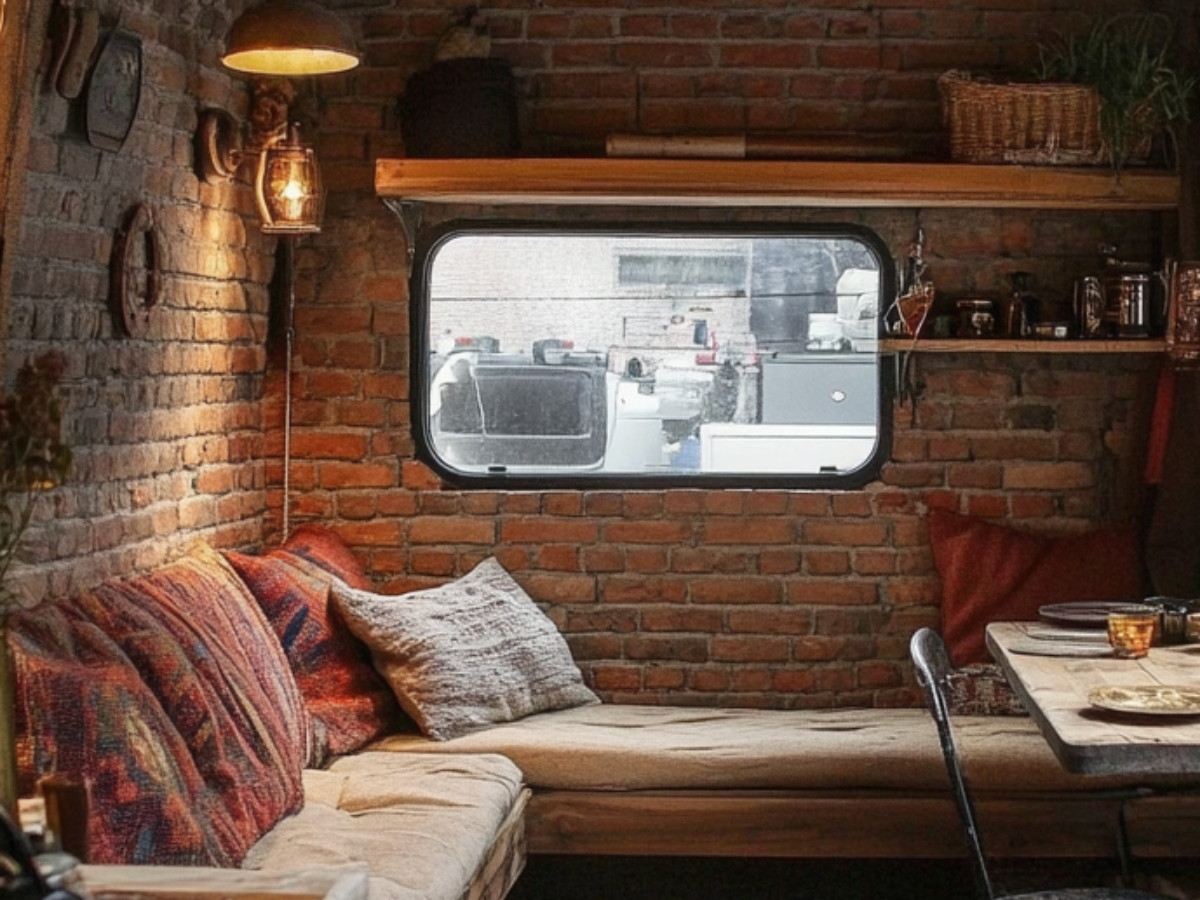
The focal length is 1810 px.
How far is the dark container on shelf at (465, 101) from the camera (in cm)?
480.1
